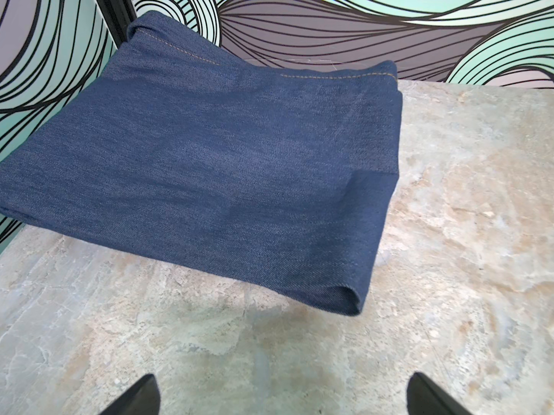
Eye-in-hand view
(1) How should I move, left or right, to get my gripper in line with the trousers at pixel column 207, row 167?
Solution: left
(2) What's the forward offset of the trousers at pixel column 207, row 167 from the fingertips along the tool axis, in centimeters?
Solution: 16.2 cm
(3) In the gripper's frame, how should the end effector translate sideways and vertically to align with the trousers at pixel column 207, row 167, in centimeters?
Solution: left 6.6 cm and up 3.5 cm
